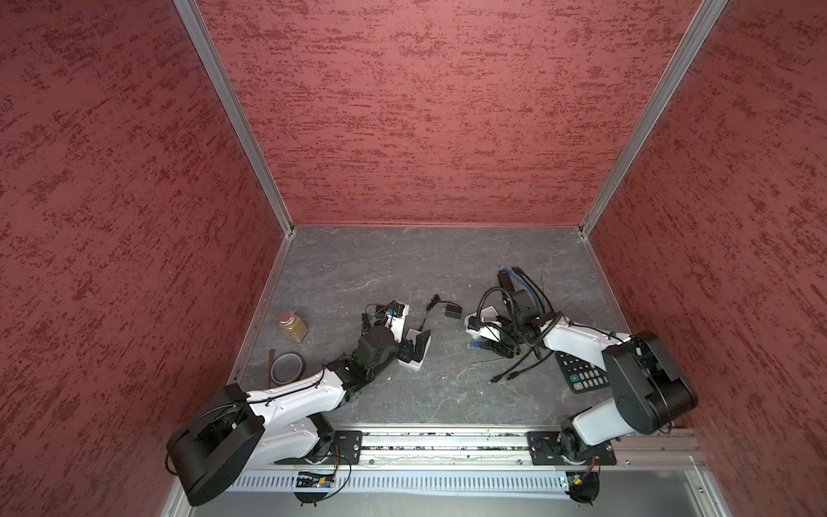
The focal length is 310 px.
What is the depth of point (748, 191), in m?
0.652
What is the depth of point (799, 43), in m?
0.571
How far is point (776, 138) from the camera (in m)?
0.603
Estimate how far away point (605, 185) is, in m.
1.104
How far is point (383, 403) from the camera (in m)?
0.823
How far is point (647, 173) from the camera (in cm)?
95.2
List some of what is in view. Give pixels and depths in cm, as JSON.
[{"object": "blue ethernet cable", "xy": [507, 270], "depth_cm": 109.8}]
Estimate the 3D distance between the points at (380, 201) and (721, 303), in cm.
101.5
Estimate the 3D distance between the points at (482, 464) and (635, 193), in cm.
92.1
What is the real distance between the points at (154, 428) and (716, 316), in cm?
126.2
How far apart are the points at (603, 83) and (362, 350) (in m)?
0.939
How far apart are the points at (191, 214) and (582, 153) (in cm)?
114.3
